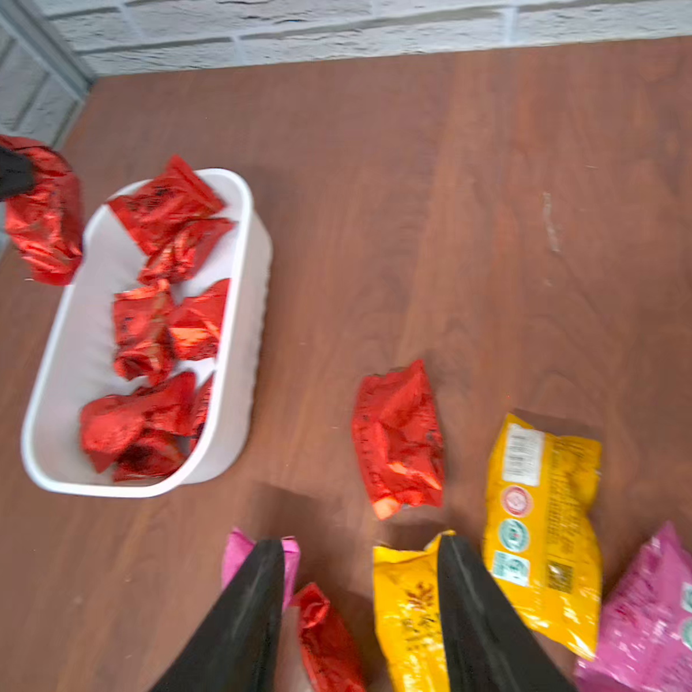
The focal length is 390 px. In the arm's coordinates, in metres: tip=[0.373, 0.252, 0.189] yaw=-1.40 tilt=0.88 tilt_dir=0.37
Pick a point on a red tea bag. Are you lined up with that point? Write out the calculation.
Red tea bag: at (394, 426)
Going straight down, the gripper lands at: (431, 532)
Gap right in the image ≈ -0.019 m
Gap up in the image ≈ 0.061 m
Image right, in the arm's axes = (cos(yaw), sin(yaw)) = (cos(-1.40), sin(-1.40)) = (0.170, -0.985)
Image up, in the arm's axes = (-sin(yaw), cos(yaw)) = (0.985, 0.170)
Move = gap right × image right + gap up × image up = -0.019 × (0.170, -0.985) + 0.061 × (0.985, 0.170) = (0.057, 0.029) m
Goal = tip + move = (0.373, 0.252) + (0.057, 0.029) = (0.430, 0.281) m
Distance to move = √(0.057² + 0.029²) = 0.064 m
Lined up (within 0.02 m)? 0.064 ≥ 0.02, so no
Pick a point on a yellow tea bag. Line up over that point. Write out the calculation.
Yellow tea bag: at (544, 469)
Going straight down, the gripper lands at: (431, 532)
Gap right in the image ≈ 0.068 m
Gap up in the image ≈ 0.033 m
Image right, in the arm's axes = (cos(yaw), sin(yaw)) = (cos(-1.40), sin(-1.40)) = (0.170, -0.985)
Image up, in the arm's axes = (-sin(yaw), cos(yaw)) = (0.985, 0.170)
Move = gap right × image right + gap up × image up = 0.068 × (0.170, -0.985) + 0.033 × (0.985, 0.170) = (0.044, -0.061) m
Goal = tip + move = (0.373, 0.252) + (0.044, -0.061) = (0.417, 0.191) m
Distance to move = √(0.044² + (-0.061)²) = 0.075 m
Already lined up (within 0.02 m)? 0.075 ≥ 0.02, so no
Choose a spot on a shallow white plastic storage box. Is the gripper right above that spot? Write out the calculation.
Shallow white plastic storage box: at (75, 378)
Going straight down, the gripper lands at: (431, 532)
Gap right in the image ≈ -0.279 m
Gap up in the image ≈ 0.104 m
Image right, in the arm's axes = (cos(yaw), sin(yaw)) = (cos(-1.40), sin(-1.40)) = (0.170, -0.985)
Image up, in the arm's axes = (-sin(yaw), cos(yaw)) = (0.985, 0.170)
Move = gap right × image right + gap up × image up = -0.279 × (0.170, -0.985) + 0.104 × (0.985, 0.170) = (0.055, 0.292) m
Goal = tip + move = (0.373, 0.252) + (0.055, 0.292) = (0.428, 0.544) m
Distance to move = √(0.055² + 0.292²) = 0.297 m
Lined up (within 0.02 m)? 0.297 ≥ 0.02, so no
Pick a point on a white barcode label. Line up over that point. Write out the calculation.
White barcode label: at (525, 440)
Going straight down, the gripper lands at: (431, 532)
Gap right in the image ≈ 0.061 m
Gap up in the image ≈ 0.049 m
Image right, in the arm's axes = (cos(yaw), sin(yaw)) = (cos(-1.40), sin(-1.40)) = (0.170, -0.985)
Image up, in the arm's axes = (-sin(yaw), cos(yaw)) = (0.985, 0.170)
Move = gap right × image right + gap up × image up = 0.061 × (0.170, -0.985) + 0.049 × (0.985, 0.170) = (0.059, -0.052) m
Goal = tip + move = (0.373, 0.252) + (0.059, -0.052) = (0.432, 0.200) m
Distance to move = √(0.059² + (-0.052)²) = 0.079 m
Already lined up (within 0.02 m)? 0.079 ≥ 0.02, so no
